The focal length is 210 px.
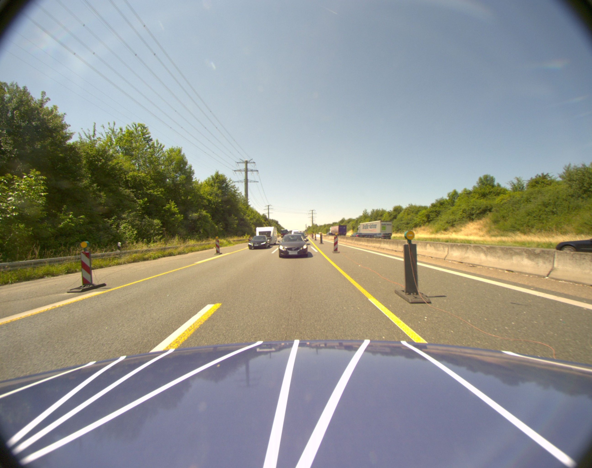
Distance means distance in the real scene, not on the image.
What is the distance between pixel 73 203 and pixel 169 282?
14158 millimetres

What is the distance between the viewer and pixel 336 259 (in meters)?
12.4

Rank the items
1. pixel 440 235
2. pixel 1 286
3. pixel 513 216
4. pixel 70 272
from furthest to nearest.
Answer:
pixel 440 235, pixel 513 216, pixel 70 272, pixel 1 286

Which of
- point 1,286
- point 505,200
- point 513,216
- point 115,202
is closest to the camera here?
point 1,286

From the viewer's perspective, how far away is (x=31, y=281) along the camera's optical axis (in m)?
8.52

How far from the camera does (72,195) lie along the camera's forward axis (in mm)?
14575

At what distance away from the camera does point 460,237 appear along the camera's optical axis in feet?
104

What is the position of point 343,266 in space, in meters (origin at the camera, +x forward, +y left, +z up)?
(9.86, -2.21, -1.41)

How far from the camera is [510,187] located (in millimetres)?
36794

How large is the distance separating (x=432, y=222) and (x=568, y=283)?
4835 centimetres

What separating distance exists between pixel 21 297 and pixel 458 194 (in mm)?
72070

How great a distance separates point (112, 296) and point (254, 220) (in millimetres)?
58162

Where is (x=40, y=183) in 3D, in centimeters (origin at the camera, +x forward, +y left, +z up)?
(1092, 1346, 276)

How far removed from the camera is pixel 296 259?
1259cm

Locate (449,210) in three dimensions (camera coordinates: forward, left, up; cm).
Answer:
(4542, -3324, 562)

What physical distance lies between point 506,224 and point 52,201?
46.4 meters

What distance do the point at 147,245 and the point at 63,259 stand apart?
20.2 feet

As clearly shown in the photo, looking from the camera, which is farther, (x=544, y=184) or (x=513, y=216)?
(x=544, y=184)

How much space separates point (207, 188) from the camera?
42147mm

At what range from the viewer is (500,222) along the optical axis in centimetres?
3085

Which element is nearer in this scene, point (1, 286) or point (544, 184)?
point (1, 286)

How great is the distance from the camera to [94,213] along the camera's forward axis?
15.4 m

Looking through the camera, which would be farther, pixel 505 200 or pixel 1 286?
pixel 505 200
